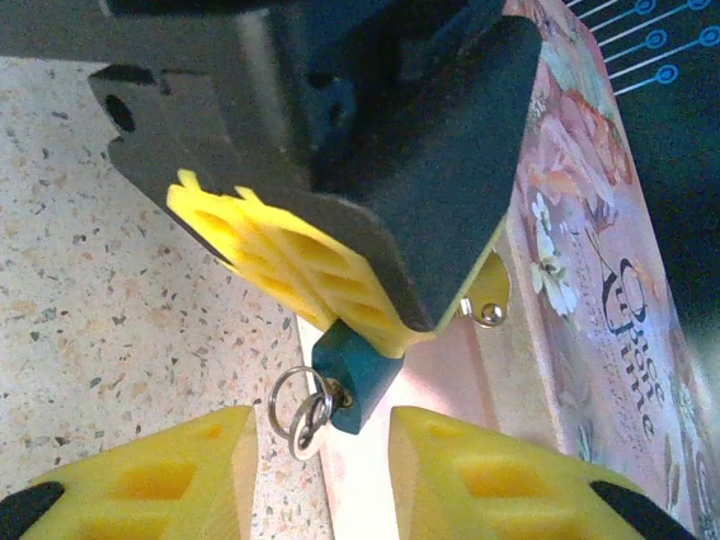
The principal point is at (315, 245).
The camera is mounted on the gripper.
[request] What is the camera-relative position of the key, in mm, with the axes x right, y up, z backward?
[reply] (0, -35, -103)
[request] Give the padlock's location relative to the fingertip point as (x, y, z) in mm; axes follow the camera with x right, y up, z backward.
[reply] (6, 10, -6)
